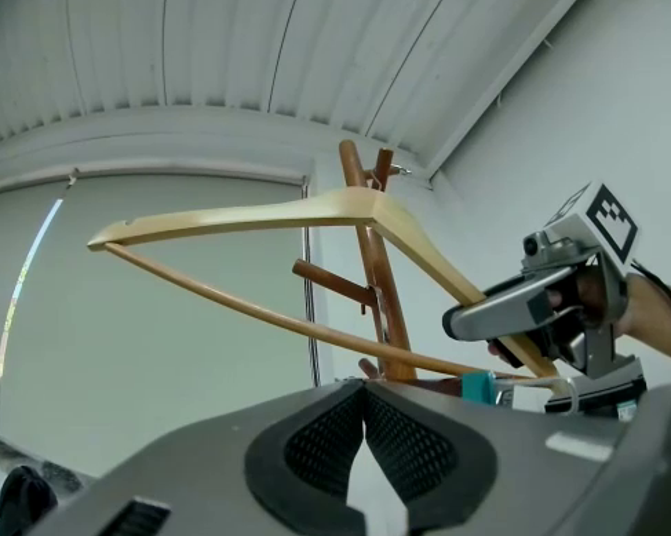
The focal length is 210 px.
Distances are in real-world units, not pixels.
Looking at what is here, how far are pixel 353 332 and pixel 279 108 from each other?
1488 millimetres

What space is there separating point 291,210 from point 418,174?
5.638ft

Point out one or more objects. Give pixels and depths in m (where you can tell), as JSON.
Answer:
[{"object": "hanger", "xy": [270, 219]}, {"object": "stand", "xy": [375, 273], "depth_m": 0.229}]

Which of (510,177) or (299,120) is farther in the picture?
(299,120)

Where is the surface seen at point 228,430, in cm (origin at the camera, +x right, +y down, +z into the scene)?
(-4.3, 6.1, 6.3)

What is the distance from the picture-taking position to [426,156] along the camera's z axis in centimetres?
148.4

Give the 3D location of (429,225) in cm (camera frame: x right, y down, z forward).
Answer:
(63.2, -29.7, 131.7)

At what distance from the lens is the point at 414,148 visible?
1.543 meters

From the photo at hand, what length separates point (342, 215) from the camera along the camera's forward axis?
16.5 cm

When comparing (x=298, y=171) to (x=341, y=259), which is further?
(x=298, y=171)

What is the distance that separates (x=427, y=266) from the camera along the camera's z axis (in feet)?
0.497

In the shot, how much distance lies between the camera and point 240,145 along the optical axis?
1.149 meters

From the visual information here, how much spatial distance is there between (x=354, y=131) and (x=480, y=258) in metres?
1.293

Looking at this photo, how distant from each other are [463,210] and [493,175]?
0.323 meters

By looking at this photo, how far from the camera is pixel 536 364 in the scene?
0.397 feet

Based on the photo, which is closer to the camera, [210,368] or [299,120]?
[210,368]

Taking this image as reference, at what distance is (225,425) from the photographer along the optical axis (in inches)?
2.56

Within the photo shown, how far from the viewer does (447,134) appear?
4.162 feet
